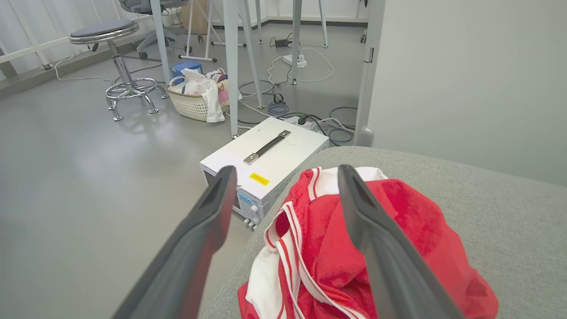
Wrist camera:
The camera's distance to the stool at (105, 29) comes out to 44.5 in.
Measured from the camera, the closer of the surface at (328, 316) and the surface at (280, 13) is the surface at (328, 316).
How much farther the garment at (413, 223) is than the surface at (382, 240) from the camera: 6.0 in.
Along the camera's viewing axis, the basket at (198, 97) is 46.8 in out.
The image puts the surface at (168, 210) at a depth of 33.7 in.
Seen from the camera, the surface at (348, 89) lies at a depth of 59.3 in.
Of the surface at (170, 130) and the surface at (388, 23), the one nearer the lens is the surface at (388, 23).
